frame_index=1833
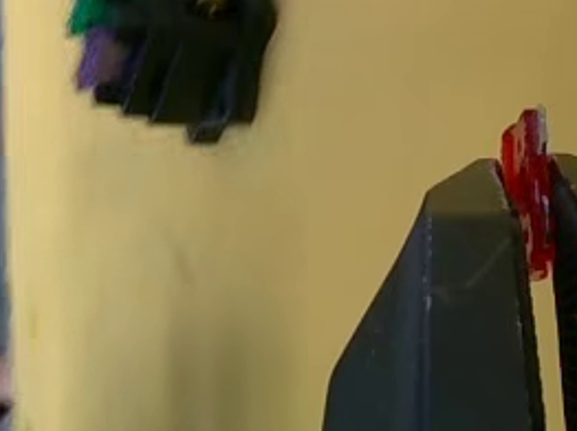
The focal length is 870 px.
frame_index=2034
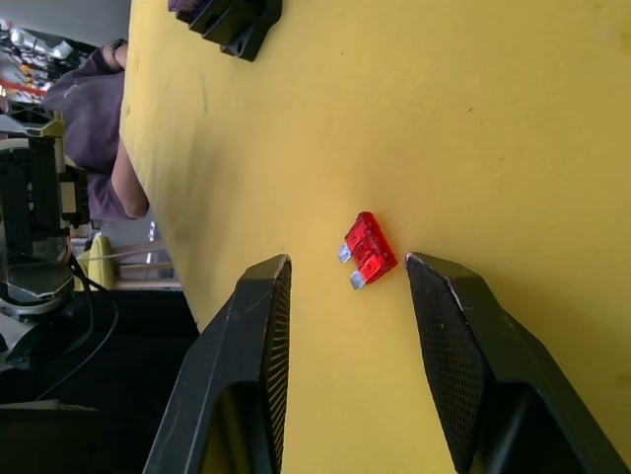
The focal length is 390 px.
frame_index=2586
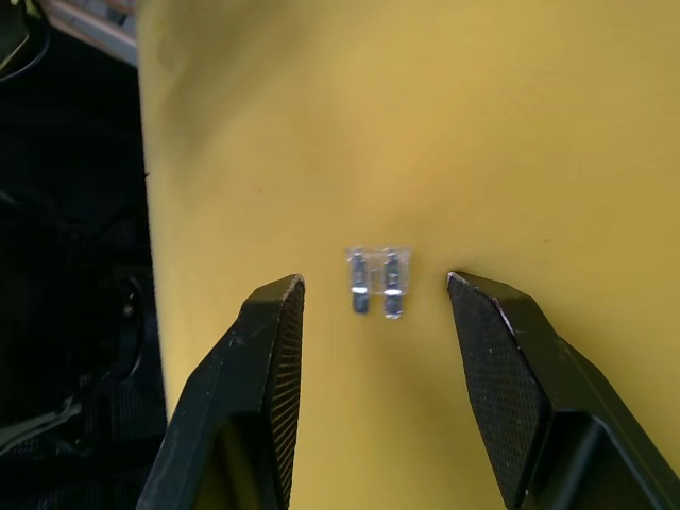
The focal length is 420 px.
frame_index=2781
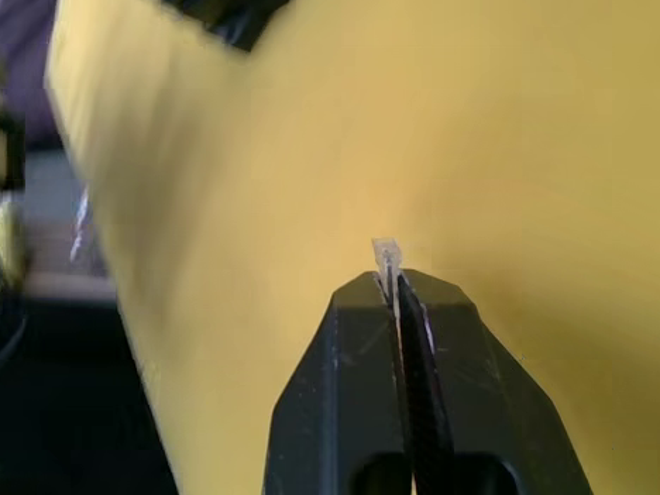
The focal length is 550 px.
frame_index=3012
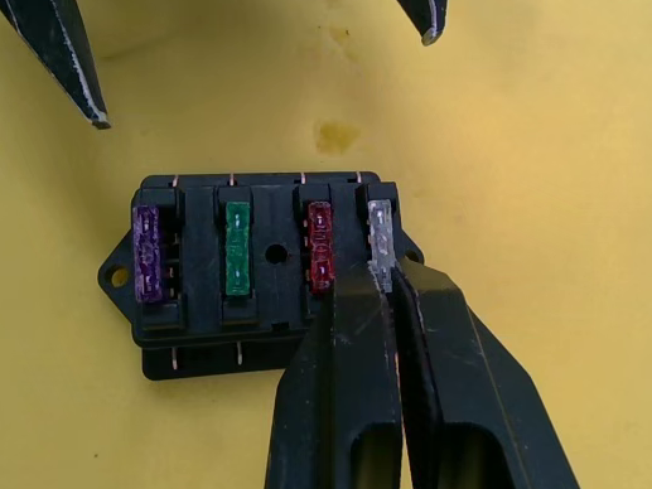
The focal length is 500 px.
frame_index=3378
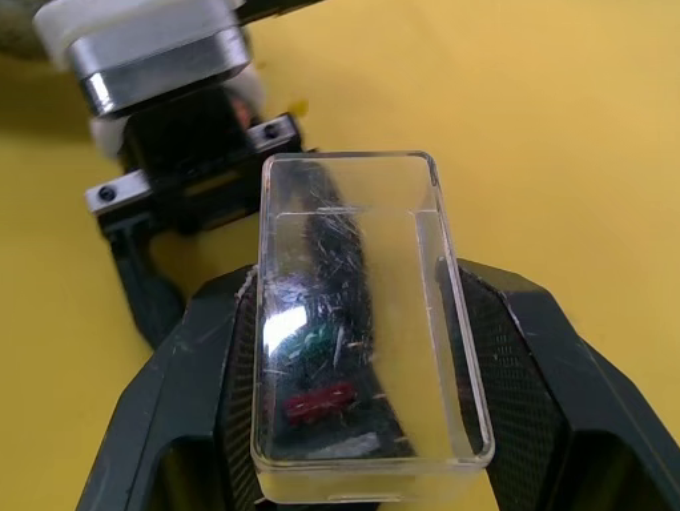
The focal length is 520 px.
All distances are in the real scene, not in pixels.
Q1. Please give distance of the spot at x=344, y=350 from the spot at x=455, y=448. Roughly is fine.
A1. 0.02 m

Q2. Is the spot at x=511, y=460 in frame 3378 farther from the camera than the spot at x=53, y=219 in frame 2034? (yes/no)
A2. no

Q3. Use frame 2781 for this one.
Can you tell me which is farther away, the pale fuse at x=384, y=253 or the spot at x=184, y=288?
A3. the spot at x=184, y=288

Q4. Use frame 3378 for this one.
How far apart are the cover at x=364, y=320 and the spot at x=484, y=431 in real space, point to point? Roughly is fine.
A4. 0.03 m

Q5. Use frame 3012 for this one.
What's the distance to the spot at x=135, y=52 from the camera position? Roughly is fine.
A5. 0.15 m

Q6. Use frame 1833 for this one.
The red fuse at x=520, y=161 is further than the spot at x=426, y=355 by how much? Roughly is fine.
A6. 0.03 m

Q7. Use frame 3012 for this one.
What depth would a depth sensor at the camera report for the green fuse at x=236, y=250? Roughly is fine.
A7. 0.12 m

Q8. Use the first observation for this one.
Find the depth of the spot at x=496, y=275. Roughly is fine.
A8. 0.07 m

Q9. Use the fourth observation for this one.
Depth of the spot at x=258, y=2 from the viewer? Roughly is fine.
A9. 0.18 m

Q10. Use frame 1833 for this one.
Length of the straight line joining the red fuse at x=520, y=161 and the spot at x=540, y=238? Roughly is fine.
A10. 0.01 m

